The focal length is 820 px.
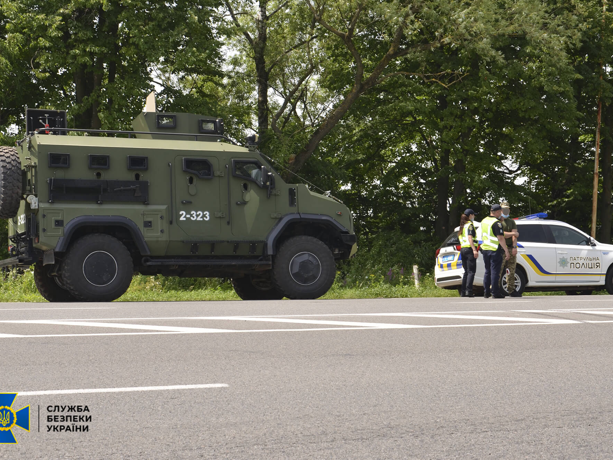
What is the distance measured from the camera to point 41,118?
14.1m

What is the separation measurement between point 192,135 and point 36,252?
10.8 ft

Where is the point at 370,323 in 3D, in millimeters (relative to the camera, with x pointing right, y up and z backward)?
(709, -1036, -9007)

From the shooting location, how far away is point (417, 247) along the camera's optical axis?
2847cm

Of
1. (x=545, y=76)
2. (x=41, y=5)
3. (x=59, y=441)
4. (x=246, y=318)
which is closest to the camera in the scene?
(x=59, y=441)

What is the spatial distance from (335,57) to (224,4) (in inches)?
190

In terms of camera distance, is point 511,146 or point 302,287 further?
point 511,146

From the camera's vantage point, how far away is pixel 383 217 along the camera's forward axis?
31545mm

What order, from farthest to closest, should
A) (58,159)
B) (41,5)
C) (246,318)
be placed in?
1. (41,5)
2. (58,159)
3. (246,318)

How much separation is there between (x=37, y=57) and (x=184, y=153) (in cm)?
1053

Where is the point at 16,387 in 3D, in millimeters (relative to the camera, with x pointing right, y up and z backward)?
(-1812, -979, -5091)

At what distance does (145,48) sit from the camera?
21565 millimetres

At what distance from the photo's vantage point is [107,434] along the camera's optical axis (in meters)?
4.06

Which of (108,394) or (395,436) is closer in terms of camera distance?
(395,436)

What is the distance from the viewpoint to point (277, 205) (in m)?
14.2

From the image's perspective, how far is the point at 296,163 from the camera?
2658 cm

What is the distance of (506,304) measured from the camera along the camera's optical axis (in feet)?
40.5

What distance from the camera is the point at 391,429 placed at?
427 cm

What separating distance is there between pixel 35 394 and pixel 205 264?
8998mm

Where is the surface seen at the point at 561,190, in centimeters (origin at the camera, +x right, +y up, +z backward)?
(1000, 154, -3193)

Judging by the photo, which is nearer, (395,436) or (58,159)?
(395,436)

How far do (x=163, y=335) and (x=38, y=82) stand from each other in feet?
62.4

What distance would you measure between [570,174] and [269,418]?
95.7ft
